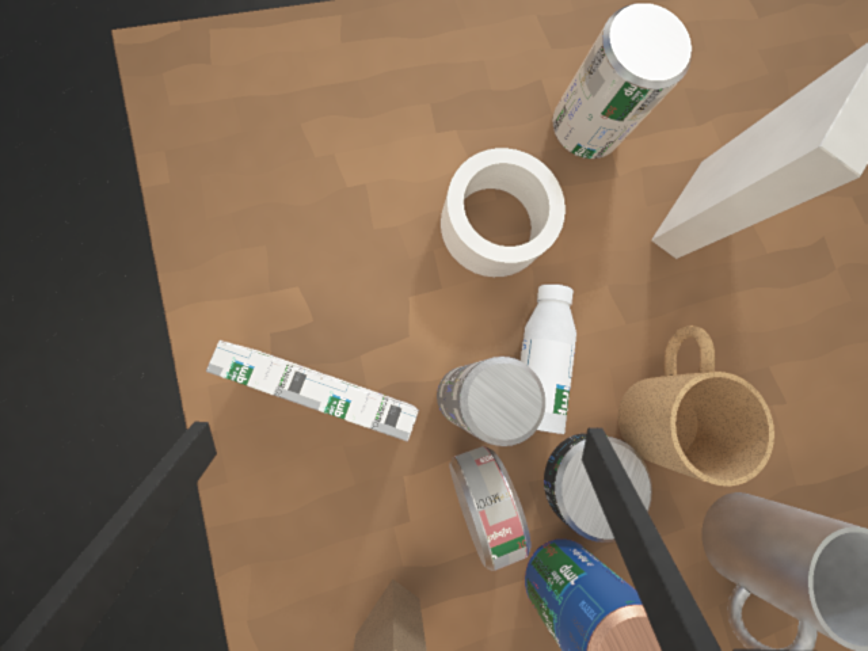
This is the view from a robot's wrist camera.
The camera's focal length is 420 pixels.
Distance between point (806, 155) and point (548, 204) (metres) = 0.169
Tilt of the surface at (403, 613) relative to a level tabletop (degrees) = 90
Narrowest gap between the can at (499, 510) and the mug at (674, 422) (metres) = 0.125
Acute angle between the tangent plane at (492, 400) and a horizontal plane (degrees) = 0
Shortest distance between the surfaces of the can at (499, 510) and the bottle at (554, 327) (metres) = 0.030
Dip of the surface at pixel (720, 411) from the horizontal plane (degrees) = 88
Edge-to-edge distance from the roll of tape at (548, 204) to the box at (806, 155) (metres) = 0.110
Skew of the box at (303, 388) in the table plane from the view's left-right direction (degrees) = 19
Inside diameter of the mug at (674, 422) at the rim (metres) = 0.077
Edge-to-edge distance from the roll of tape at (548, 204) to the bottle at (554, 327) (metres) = 0.023
